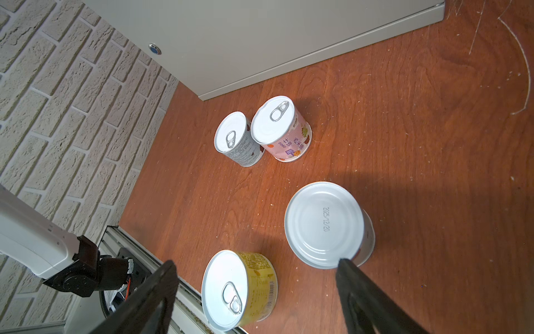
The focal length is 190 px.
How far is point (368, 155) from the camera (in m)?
0.232
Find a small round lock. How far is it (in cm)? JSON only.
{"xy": [154, 49], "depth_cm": 43.1}
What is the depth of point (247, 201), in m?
0.326
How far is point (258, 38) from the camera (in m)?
0.334
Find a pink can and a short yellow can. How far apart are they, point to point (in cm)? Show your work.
Pink can: at (280, 130), depth ≈ 25.6 cm
Short yellow can: at (240, 282), depth ≈ 21.0 cm
Gap across the image ≈ 17.4 cm
Depth gap = 25.6 − 21.0 = 4.6 cm
Straight-line distance = √(gap across the image² + depth gap²) = √(17.4² + 4.6²) = 18.0 cm
